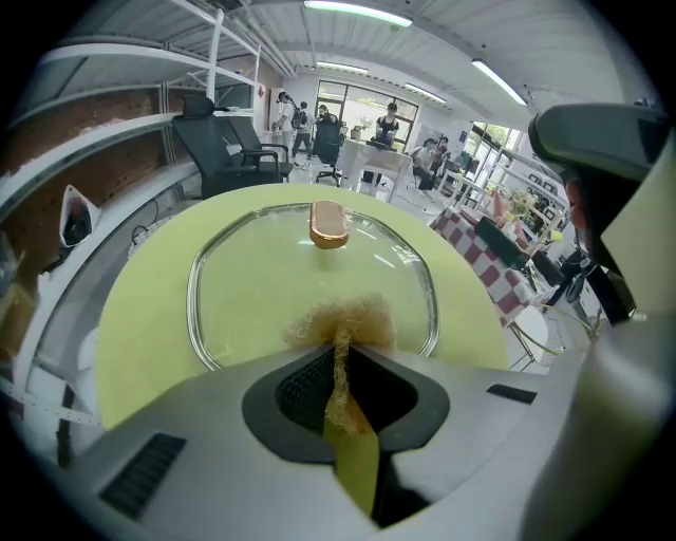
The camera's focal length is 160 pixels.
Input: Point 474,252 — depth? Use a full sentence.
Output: Looking through the camera, point 474,252 is about 61.8 centimetres away.
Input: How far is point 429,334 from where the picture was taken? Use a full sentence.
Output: The depth of point 429,334 is 15.7 centimetres.
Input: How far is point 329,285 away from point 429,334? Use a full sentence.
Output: Point 329,285 and point 429,334 are 12.8 centimetres apart.
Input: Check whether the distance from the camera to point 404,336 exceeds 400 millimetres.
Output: Nope
